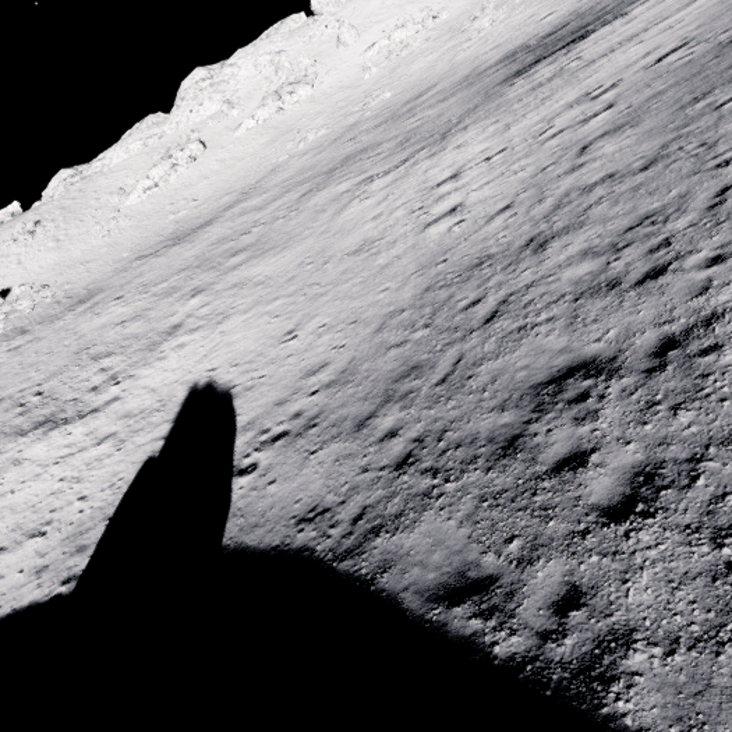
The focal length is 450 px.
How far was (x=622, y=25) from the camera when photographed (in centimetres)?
2051

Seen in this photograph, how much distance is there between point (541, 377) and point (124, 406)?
60.8ft

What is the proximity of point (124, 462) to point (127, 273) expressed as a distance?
1048 inches

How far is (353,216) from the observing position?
22512mm

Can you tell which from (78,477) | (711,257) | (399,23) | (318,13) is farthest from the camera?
(318,13)

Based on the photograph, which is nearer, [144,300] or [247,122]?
[144,300]

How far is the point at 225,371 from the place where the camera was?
59.8ft

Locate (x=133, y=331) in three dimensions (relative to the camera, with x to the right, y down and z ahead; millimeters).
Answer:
(-13854, -2069, 26048)

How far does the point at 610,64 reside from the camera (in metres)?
17.1

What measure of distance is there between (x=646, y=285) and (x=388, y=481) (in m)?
6.05

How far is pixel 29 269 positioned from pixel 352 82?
4158 cm

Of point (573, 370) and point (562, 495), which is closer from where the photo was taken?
point (562, 495)

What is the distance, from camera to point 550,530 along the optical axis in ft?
20.2

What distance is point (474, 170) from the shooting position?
18002 mm

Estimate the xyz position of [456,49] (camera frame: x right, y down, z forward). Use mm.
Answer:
(9194, -32280, 45155)

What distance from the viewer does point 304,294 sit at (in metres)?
19.3

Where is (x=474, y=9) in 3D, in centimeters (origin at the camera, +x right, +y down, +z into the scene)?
(1198, -3948, 4894)

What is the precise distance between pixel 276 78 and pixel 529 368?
2570 inches

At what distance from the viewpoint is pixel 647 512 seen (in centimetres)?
556

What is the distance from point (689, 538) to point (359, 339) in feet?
34.0

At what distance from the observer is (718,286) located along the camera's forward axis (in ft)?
23.9

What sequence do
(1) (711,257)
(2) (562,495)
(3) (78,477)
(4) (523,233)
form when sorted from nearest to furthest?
(2) (562,495) → (1) (711,257) → (4) (523,233) → (3) (78,477)

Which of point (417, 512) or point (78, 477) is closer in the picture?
point (417, 512)
